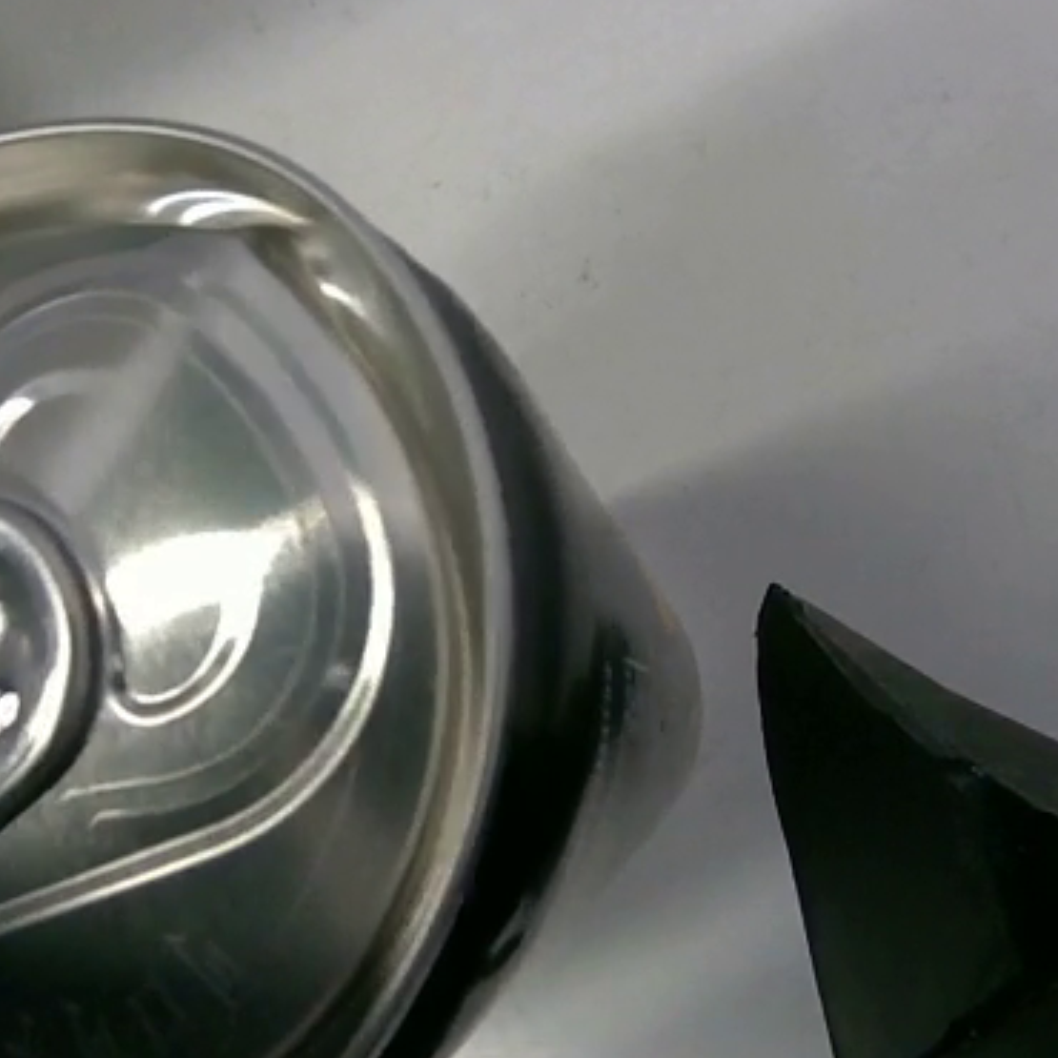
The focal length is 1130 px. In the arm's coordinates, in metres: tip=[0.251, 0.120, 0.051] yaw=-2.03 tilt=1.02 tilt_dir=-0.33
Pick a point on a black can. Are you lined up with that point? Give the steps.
Black can: at (50, 667)
Spot straight below the gripper: (527, 628)
Error right in the picture ~ -0.015 m
Error up in the picture ~ -0.004 m
Picture right, in the arm's axes = (cos(yaw), sin(yaw)) = (cos(-2.03), sin(-2.03)) = (-0.443, -0.896)
Picture up, in the arm's axes = (-sin(yaw), cos(yaw)) = (0.896, -0.443)
Move = error right * picture right + error up * picture up = -0.015 * (-0.443, -0.896) + (-0.004) * (0.896, -0.443) = (0.003, 0.015) m
New position = tip + move = (0.251, 0.120) + (0.003, 0.015) = (0.254, 0.135) m
Distance to move = sqrt(0.003**2 + 0.015**2) = 0.015 m
Lined up (within 0.02 m)? 0.015 < 0.02, so yes
